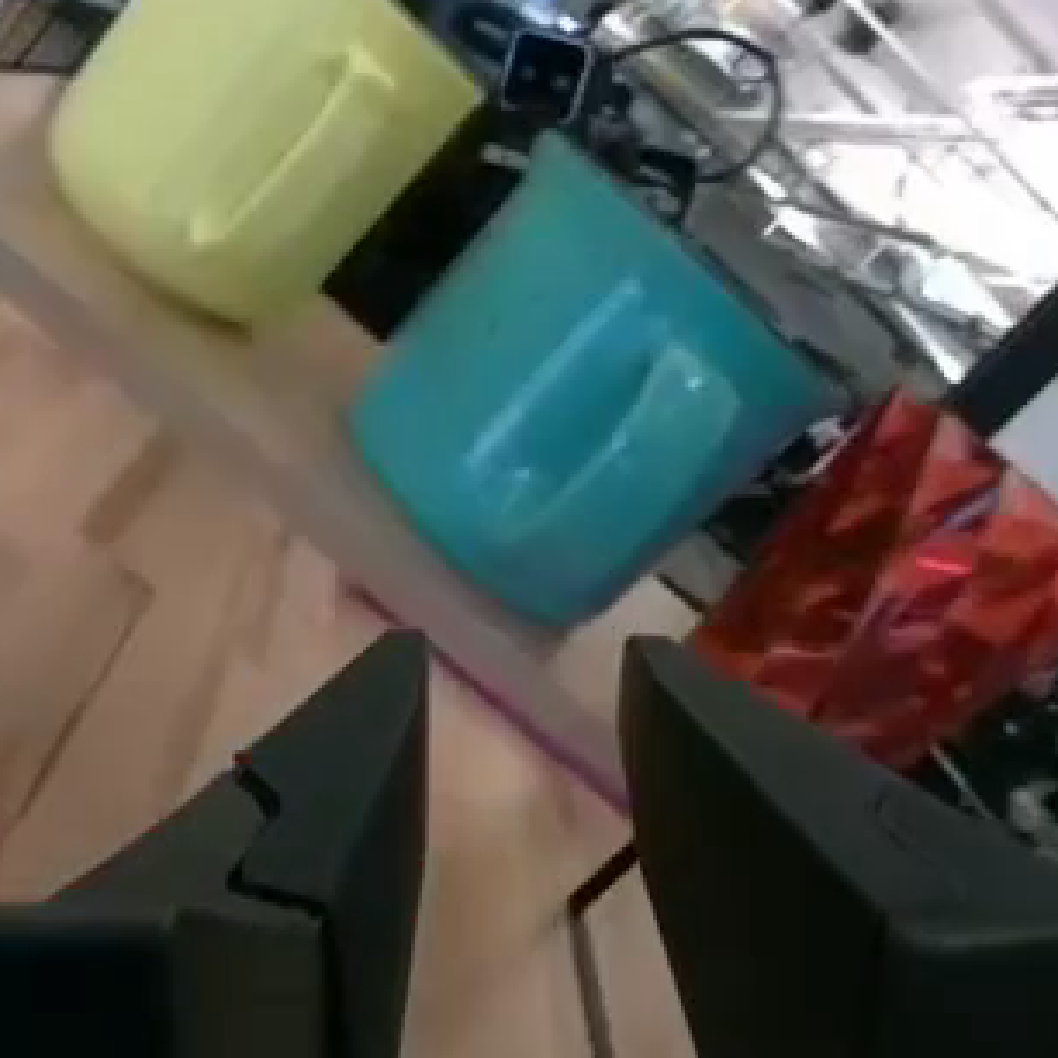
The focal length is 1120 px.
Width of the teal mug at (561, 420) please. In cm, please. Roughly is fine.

about 11 cm

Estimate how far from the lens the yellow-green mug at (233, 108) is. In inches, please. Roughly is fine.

about 11 in

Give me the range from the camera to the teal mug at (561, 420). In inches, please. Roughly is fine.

about 11 in

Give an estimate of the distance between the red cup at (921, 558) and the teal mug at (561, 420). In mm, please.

about 108 mm

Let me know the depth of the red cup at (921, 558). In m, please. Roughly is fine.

about 0.31 m

